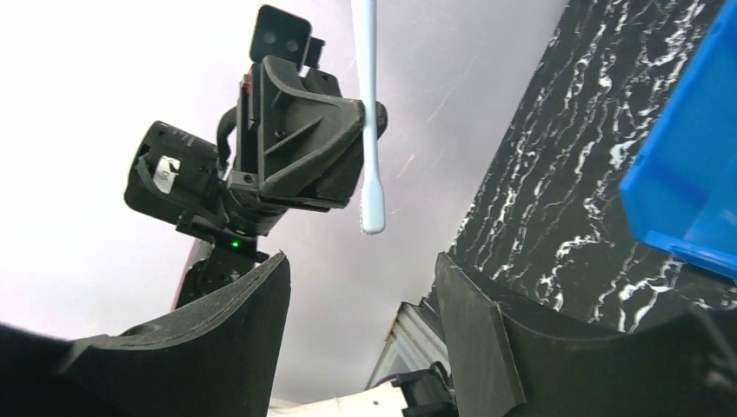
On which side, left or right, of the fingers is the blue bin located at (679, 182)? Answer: Right for the blue bin.
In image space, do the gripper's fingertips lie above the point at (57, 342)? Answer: Yes.
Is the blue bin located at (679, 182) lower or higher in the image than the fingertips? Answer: In the image, the blue bin located at (679, 182) appears higher than the fingertips.
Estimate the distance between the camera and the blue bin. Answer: Close to 37.8 centimetres.
